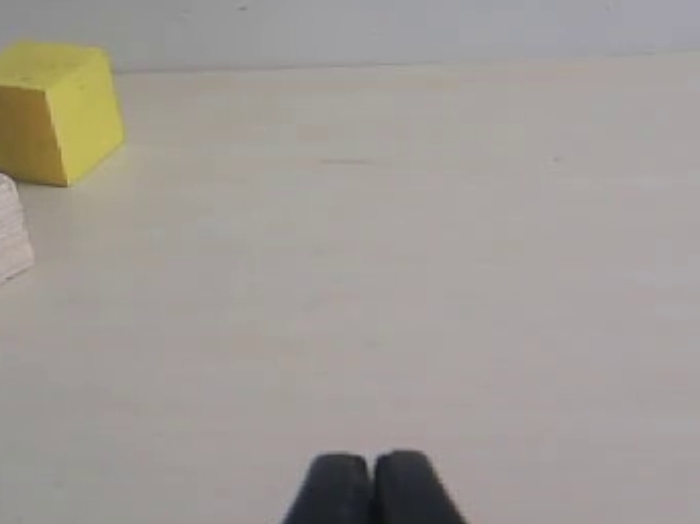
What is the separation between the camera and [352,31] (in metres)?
0.678

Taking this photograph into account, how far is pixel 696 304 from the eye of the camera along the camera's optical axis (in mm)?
445

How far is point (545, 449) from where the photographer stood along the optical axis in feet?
1.239

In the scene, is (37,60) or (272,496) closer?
(272,496)

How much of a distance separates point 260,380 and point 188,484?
0.200ft

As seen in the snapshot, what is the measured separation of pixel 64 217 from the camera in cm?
54.4

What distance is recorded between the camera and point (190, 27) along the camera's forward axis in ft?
2.243

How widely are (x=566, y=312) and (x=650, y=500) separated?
0.110 meters

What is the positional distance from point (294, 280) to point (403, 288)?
52 mm

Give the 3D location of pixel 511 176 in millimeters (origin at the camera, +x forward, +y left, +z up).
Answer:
(549, -88, 47)

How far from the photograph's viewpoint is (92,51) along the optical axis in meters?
0.577

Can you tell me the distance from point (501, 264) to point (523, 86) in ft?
0.669

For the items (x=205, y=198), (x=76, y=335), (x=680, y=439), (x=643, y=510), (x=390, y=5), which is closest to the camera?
(x=643, y=510)

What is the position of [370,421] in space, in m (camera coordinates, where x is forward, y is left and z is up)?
(0.396, -0.008, -0.063)

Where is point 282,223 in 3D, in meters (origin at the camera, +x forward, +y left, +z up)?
(0.524, 0.035, 0.020)

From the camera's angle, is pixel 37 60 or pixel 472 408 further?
pixel 37 60

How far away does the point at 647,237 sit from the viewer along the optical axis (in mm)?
492

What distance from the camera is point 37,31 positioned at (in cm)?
69.3

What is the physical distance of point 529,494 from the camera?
360mm

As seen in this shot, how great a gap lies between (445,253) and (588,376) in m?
0.108

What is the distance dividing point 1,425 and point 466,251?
0.740 feet

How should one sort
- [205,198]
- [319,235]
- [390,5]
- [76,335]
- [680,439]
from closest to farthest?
[680,439] < [76,335] < [319,235] < [205,198] < [390,5]
